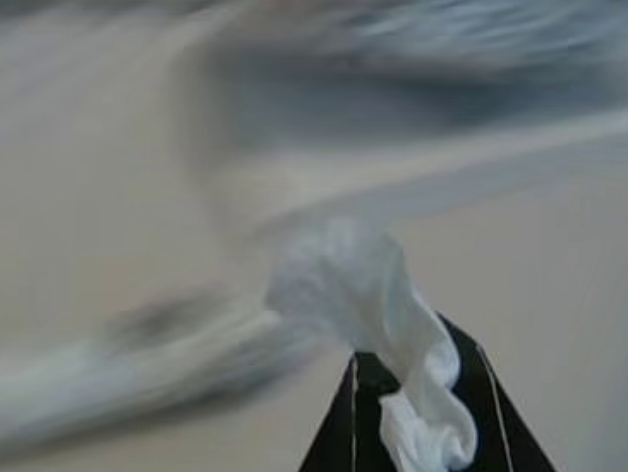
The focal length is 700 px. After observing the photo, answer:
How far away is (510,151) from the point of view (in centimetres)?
27.1

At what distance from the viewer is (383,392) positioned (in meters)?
0.083

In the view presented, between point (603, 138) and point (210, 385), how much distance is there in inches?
7.43

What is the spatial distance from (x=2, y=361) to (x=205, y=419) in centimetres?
6.2

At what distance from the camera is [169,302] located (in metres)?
0.226

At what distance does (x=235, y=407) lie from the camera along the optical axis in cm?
19.8

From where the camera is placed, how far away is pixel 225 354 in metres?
0.192

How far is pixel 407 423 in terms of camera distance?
0.078m

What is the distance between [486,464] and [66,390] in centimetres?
14.0

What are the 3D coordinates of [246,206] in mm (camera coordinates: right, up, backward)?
(-25, 11, -267)

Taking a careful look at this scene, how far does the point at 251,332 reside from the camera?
198 millimetres

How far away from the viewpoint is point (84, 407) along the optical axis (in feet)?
0.604

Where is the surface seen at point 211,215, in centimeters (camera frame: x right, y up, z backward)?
(-3.7, 0.7, -26.2)

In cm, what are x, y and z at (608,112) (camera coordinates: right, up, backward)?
(12.4, 5.2, -28.8)

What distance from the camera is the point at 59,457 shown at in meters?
0.188

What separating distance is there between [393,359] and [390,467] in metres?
0.015

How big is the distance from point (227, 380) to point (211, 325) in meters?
0.019
